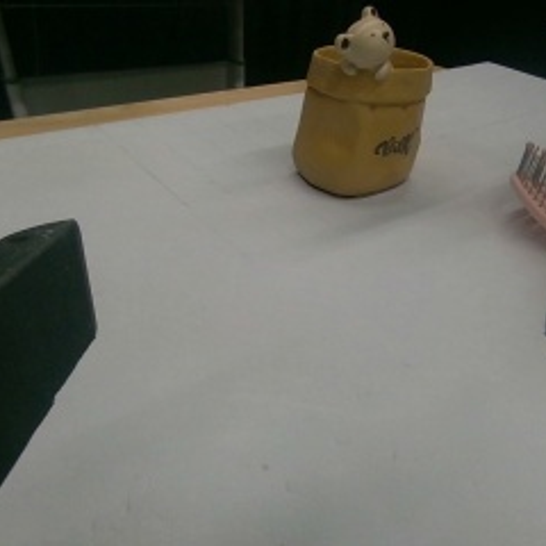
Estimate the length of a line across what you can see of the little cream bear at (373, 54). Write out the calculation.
True size ≈ 3.3 cm
Edges: (347, 30), (391, 70)
Size in pixels = sqrt((391 - 347)^2 + (70 - 30)^2) = 59 px
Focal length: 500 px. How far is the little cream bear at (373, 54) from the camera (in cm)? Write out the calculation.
Depth = focal length * true size / size in pixels = 500 * 3.3 / 59 = 28.0 cm
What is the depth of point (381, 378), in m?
0.193
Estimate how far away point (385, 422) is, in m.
0.176
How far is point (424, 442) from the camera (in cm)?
17.0
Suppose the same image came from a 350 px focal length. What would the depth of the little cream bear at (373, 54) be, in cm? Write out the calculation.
Depth = focal length * true size / size in pixels = 350 * 3.3 / 59 = 19.6 cm
